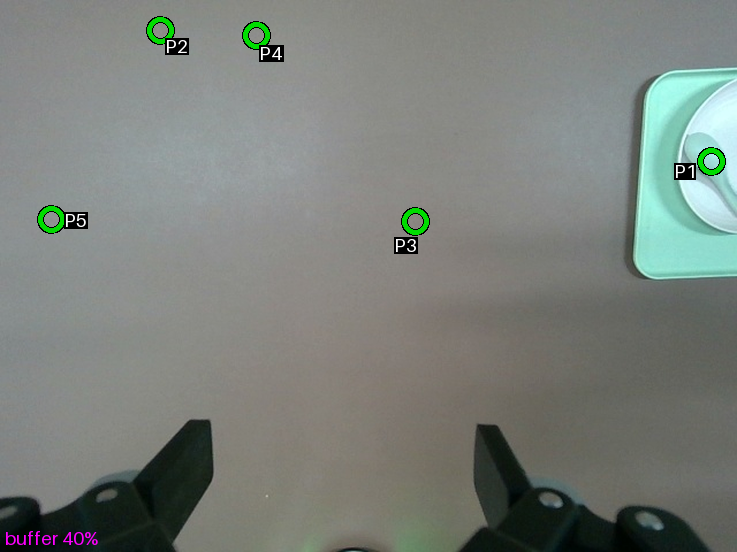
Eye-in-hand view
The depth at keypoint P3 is 23.6 inches.
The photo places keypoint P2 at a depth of 22.0 inches.
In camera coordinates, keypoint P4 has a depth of 22.0 inches.
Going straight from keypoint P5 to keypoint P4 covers 14.6 inches.
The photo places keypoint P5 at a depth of 23.8 inches.
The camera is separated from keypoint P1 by 22.7 inches.
